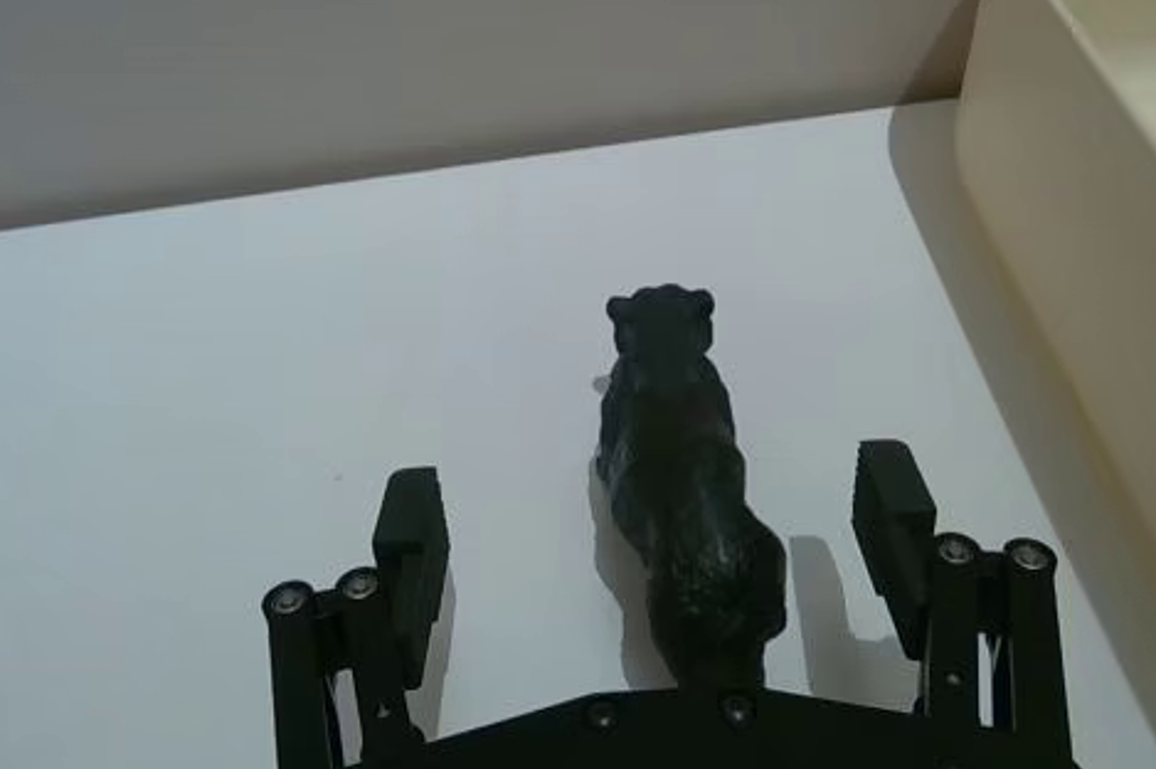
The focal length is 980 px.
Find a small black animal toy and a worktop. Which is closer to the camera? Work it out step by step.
Small black animal toy: pixel (679, 476), depth ≈ 16.3 cm
Worktop: pixel (107, 452), depth ≈ 20.9 cm
Compare the depths: 16.3 < 20.9
Closer to the camera: small black animal toy
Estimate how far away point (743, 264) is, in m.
0.25
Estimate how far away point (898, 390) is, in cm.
22.3
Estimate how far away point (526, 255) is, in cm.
24.7
